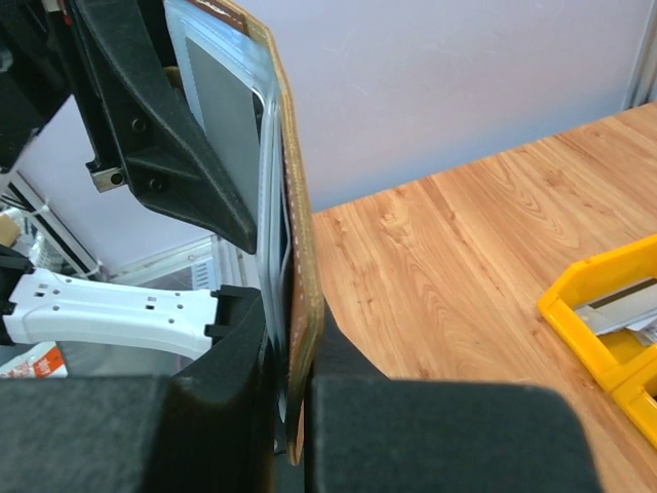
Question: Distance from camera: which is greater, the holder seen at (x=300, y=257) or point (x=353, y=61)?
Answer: point (x=353, y=61)

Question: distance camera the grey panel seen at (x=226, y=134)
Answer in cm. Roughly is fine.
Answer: 16

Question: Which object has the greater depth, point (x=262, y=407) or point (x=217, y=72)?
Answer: point (x=217, y=72)

